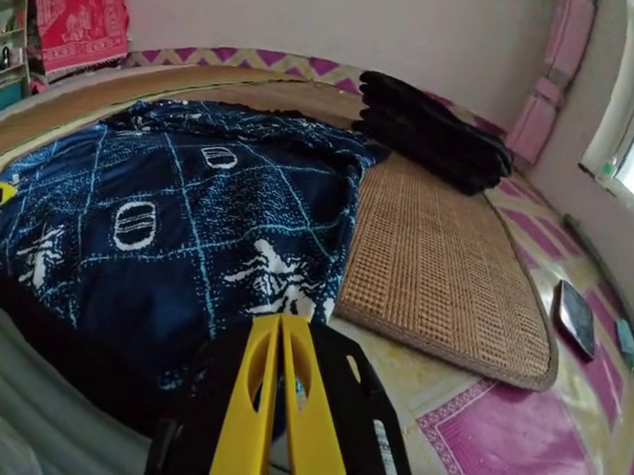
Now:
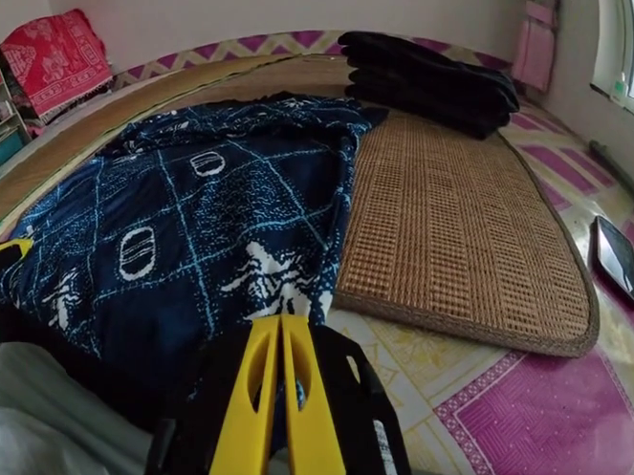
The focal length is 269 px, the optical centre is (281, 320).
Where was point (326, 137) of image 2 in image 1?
[333, 161]
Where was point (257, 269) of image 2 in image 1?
[265, 265]
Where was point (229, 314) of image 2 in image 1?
[230, 304]
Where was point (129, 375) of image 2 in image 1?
[110, 348]
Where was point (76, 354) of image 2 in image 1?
[45, 317]
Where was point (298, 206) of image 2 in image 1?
[305, 218]
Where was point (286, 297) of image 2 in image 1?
[290, 298]
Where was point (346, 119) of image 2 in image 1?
[355, 150]
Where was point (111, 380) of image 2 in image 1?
[84, 352]
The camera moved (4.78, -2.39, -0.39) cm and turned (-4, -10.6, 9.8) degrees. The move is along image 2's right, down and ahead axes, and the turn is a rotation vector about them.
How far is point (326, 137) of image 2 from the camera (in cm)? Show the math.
Match in image 1: (333, 161)
Lens distortion: too large to triangulate
Depth by eye ≈ 45.1 cm
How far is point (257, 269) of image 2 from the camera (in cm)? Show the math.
Match in image 1: (265, 265)
Lens distortion: small
With the camera's turn undone = (265, 265) rotated by (4, 10.6, -9.8) degrees = (304, 244)
Shift in x = 304 − 257 = 47 px
Pixels from centre = 304 − 281 = 23 px
Depth = (focal length × move right − pixels from centre × move ahead) ÷ shift = (269 × 4.78 − 23 × (-0.39)) ÷ 47 = (1285.82 − (-8.97)) ÷ 47 = 1294.79 ÷ 47 = 27.5 cm
